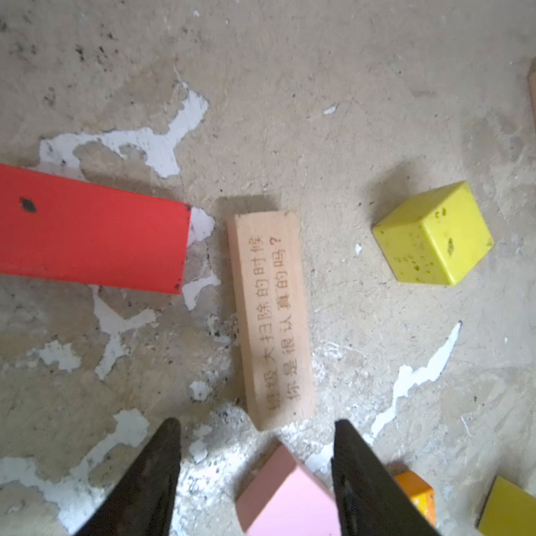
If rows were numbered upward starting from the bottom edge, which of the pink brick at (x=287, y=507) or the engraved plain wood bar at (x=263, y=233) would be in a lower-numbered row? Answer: the pink brick
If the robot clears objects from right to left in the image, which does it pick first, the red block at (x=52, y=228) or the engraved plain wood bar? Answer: the engraved plain wood bar
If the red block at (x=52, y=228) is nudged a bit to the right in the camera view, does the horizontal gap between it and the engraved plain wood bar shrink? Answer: yes
